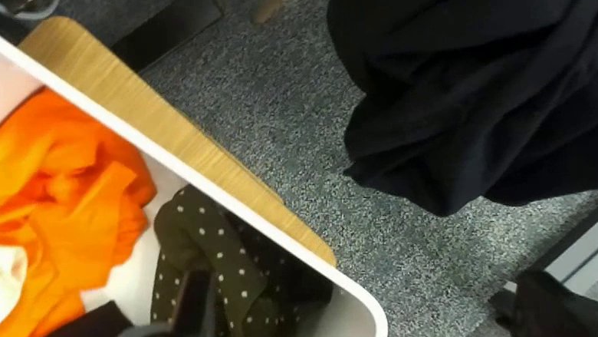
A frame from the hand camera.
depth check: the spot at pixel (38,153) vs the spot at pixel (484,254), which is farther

The spot at pixel (484,254).

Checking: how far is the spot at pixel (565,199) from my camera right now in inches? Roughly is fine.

Roughly 47 inches.

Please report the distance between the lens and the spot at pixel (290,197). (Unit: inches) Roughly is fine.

Roughly 45 inches.

